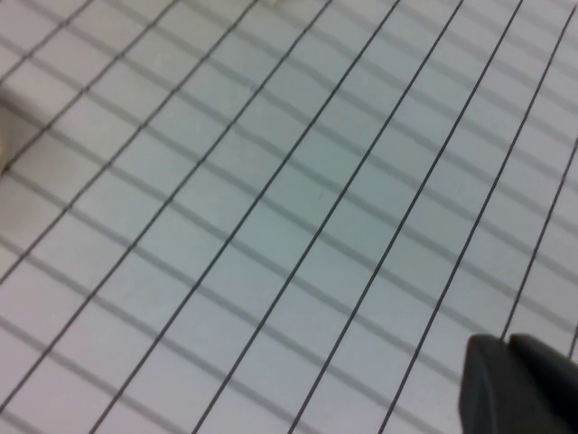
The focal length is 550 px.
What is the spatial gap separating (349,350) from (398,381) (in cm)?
3.9

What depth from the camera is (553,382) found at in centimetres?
9.4

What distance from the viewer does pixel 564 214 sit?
0.451 m

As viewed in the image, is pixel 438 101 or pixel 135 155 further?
pixel 438 101

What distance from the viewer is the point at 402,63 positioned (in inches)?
18.77

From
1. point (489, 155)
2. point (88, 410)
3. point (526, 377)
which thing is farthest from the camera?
point (489, 155)

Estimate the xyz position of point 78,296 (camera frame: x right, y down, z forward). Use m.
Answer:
(-0.133, 0.043, 0.351)

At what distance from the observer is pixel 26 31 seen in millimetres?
412

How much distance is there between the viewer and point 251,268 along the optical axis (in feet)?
1.247

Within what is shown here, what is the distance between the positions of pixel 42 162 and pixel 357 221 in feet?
0.740

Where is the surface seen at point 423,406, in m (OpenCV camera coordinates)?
(0.091, 0.119, 0.369)

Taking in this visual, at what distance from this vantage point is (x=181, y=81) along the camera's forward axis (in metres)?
0.423

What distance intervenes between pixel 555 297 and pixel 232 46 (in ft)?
1.049

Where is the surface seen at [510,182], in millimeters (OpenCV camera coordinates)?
(183, -38, 453)

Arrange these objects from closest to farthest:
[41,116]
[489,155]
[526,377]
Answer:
[526,377]
[41,116]
[489,155]

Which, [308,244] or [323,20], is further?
[323,20]

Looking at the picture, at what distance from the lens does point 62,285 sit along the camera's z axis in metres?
0.352

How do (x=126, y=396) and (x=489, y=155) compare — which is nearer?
(x=126, y=396)

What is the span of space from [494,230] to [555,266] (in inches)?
2.16

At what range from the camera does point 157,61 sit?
0.425 meters

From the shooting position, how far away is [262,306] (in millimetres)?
372

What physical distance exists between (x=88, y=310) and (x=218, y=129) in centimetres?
16.1

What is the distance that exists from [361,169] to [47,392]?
266mm
